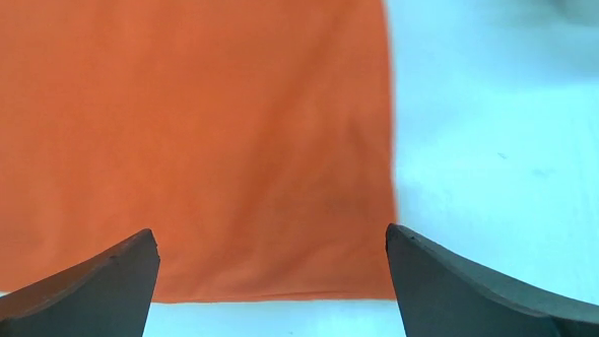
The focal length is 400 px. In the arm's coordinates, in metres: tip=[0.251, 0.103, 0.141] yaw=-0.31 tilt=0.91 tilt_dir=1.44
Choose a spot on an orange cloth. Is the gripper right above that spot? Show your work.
Orange cloth: at (187, 90)
Spot straight below the gripper: (315, 216)
Gap right in the image ~ -0.094 m
Gap up in the image ~ 0.092 m
Image right, in the arm's axes = (cos(yaw), sin(yaw)) = (cos(-0.31), sin(-0.31)) = (0.952, -0.305)
Image up, in the arm's axes = (-sin(yaw), cos(yaw)) = (0.305, 0.952)
Move = gap right * image right + gap up * image up = -0.094 * (0.952, -0.305) + 0.092 * (0.305, 0.952) = (-0.061, 0.116) m
Target = tip + move = (0.251, 0.103) + (-0.061, 0.116) = (0.190, 0.219) m
Distance to move = sqrt((-0.061)**2 + 0.116**2) = 0.131 m
Lined up (within 0.02 m)? 0.131 >= 0.02, so no
